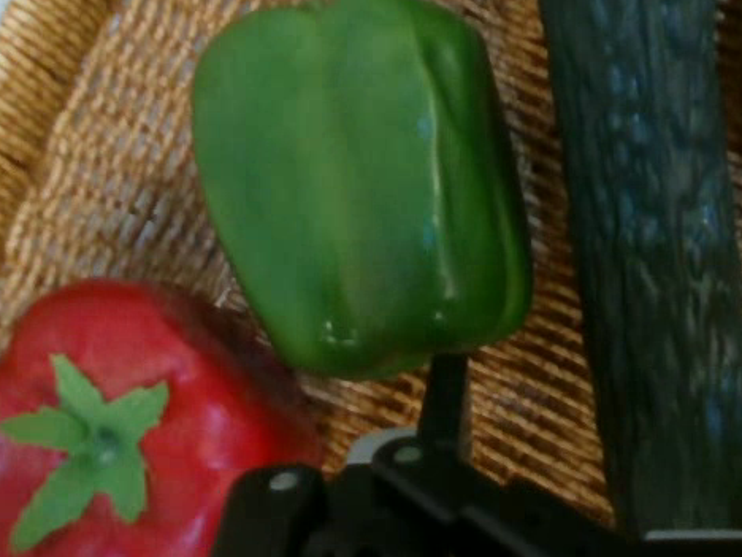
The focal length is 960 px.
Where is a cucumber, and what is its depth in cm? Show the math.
Location: (644, 151)
Edges: (568, 188), (729, 172)
Size in the image = sqrt((729 - 568)**2 + (188 - 172)**2) = 162 px
Real size ~ 3.3 cm
Depth = focal length * real size / size in the image = 960 * 3.3 / 162 = 19.6 cm
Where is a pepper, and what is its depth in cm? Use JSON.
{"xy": [365, 175], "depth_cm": 19.9}
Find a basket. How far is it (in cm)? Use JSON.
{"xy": [119, 24], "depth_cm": 23.4}
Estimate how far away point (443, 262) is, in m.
0.197
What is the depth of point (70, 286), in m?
0.214
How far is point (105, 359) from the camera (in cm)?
20.1
